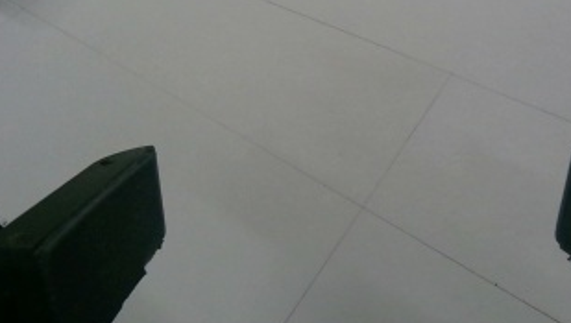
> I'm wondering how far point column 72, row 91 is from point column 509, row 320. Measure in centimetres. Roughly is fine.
Roughly 27cm.
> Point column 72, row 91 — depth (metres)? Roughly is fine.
Estimated at 0.27m.
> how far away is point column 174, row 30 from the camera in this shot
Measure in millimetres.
I'd say 276mm.
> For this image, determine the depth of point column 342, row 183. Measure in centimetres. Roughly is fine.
Its depth is about 20cm.
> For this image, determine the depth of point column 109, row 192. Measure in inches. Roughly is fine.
Depth: 3in.
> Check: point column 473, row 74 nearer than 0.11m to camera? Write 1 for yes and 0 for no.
0
